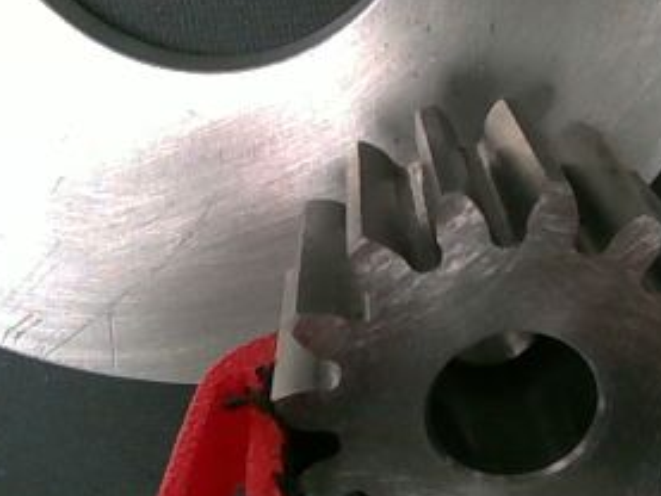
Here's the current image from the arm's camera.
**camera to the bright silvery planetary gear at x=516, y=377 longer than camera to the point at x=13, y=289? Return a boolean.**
False

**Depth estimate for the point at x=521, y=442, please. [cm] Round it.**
9 centimetres.

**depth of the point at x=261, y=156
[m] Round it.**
0.12 metres.

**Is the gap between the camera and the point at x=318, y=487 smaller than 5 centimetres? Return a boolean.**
False

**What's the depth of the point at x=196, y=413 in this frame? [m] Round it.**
0.09 metres.

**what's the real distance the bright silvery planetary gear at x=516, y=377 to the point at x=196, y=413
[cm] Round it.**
3 centimetres.

